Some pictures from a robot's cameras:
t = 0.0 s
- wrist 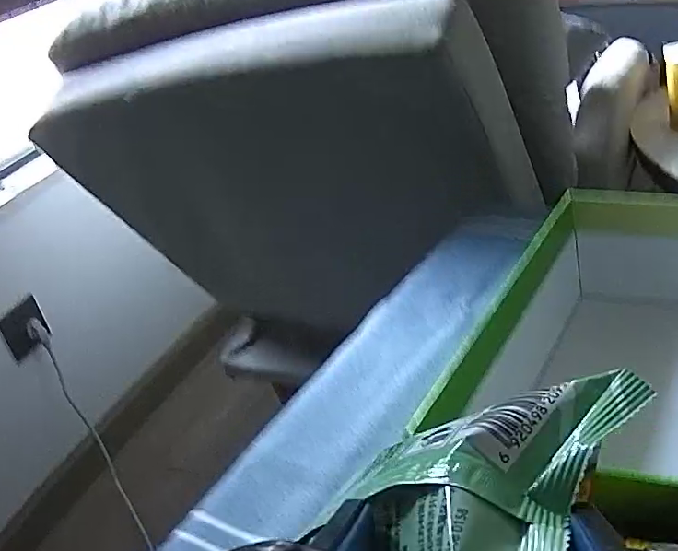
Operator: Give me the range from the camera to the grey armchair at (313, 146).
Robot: 62.2 centimeters
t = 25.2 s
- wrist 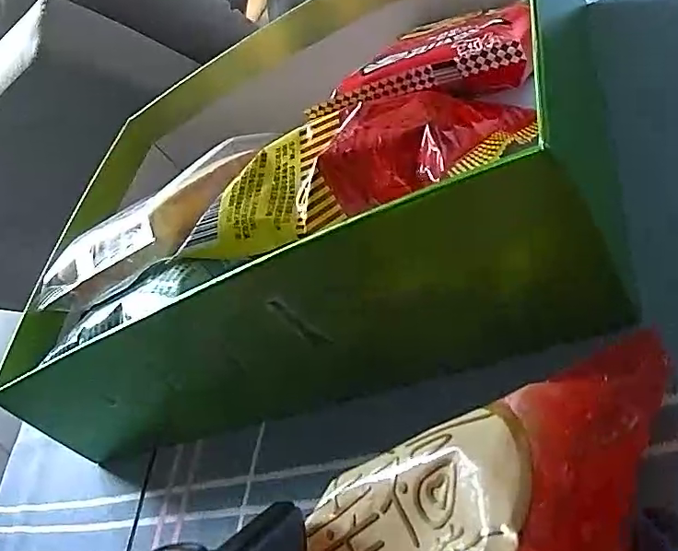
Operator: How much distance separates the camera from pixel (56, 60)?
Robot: 52.8 centimeters
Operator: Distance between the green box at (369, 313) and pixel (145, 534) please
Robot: 14.8 centimeters
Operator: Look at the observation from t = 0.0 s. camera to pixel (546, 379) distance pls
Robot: 33.7 centimeters
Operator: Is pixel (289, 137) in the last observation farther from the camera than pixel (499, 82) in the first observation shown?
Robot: no
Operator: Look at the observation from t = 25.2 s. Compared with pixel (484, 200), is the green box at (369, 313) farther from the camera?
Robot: yes
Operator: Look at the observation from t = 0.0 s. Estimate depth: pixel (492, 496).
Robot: 12.0 centimeters
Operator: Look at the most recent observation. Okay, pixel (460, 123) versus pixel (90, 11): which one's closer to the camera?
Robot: pixel (460, 123)
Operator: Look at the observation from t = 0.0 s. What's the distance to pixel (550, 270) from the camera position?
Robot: 34.2 centimeters
